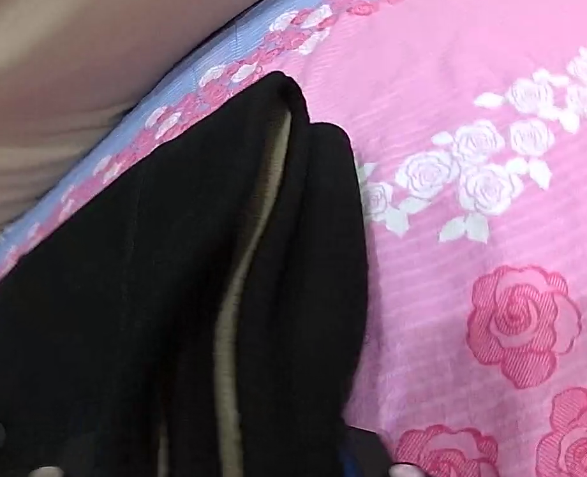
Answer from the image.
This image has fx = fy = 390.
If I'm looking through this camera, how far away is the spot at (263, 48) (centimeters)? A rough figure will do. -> ~37 centimeters
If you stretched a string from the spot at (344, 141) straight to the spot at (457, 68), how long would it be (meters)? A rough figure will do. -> ~0.08 meters
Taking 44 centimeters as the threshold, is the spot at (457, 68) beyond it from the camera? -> no
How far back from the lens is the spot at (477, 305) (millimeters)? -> ~112 millimeters
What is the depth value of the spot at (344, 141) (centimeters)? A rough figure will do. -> ~17 centimeters
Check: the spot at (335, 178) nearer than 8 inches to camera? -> yes
